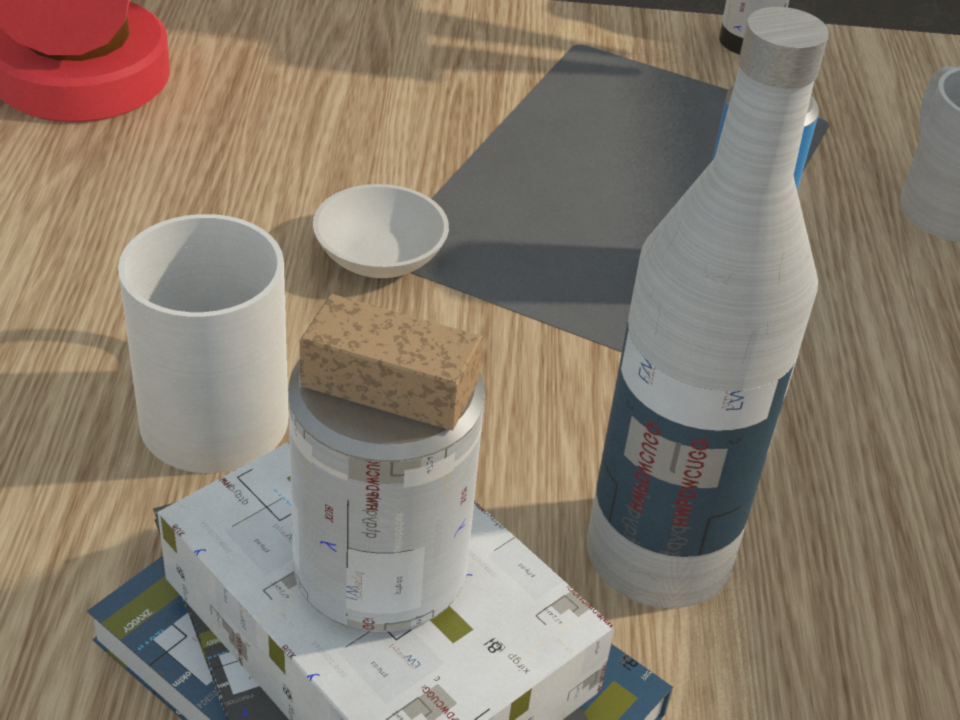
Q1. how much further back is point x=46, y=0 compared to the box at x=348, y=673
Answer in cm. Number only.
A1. 35.2

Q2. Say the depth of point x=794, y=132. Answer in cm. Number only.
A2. 53.6

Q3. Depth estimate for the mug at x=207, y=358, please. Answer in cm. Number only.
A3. 68.3

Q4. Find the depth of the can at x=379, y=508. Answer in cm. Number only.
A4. 51.8

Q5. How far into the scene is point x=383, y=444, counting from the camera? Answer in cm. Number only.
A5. 50.1

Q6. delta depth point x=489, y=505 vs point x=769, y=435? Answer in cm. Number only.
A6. 10.3

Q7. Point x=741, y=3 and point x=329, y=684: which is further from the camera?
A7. point x=741, y=3

